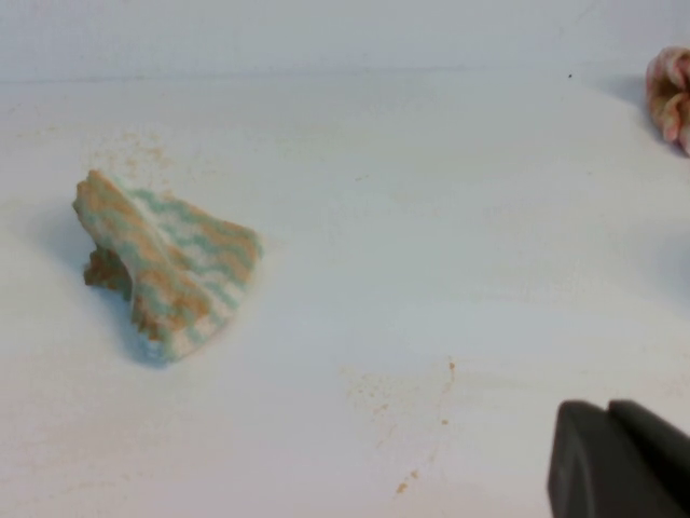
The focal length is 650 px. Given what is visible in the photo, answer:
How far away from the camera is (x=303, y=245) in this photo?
14.85 inches

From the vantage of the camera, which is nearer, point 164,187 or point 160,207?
point 160,207

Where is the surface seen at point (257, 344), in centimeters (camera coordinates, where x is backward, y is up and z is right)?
(-32.3, -3.9, -3.9)

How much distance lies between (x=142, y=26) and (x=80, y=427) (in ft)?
1.079

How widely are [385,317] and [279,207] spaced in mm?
110

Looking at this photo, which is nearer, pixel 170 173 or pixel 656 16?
pixel 170 173

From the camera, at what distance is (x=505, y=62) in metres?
0.540

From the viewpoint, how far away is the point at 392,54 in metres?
0.528

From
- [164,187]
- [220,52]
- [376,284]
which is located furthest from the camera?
[220,52]

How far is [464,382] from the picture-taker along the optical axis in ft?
1.012

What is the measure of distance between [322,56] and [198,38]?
0.097 m

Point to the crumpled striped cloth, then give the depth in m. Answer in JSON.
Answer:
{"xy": [167, 264], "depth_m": 0.319}

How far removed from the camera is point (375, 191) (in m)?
0.416

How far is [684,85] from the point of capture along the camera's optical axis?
45.9 cm

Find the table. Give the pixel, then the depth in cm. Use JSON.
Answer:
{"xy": [431, 216], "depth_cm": 39.9}

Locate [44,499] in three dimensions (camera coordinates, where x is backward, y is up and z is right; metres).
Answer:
(-0.265, -0.094, -0.118)

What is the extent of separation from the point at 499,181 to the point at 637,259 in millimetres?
98

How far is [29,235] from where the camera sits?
1.253ft

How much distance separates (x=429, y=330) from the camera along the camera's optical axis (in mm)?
331
